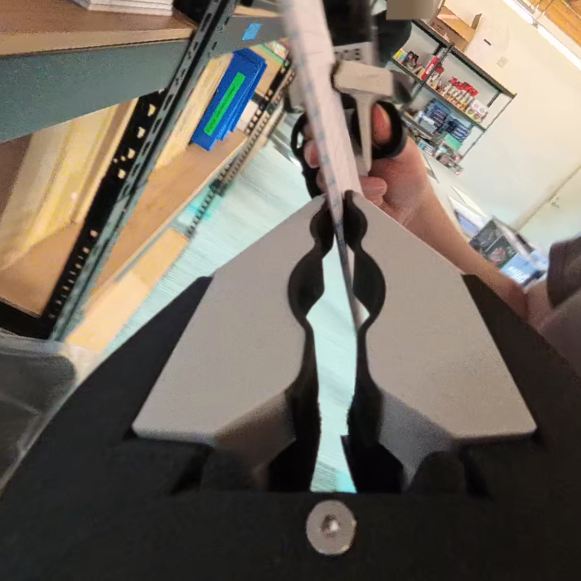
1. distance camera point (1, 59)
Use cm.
19.6 cm, roughly.
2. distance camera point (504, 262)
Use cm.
180.6 cm, roughly.
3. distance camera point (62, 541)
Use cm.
6.2 cm, roughly.
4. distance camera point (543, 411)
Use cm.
6.5 cm, roughly.
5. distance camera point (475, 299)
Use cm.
8.5 cm, roughly.
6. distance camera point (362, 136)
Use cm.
23.7 cm, roughly.
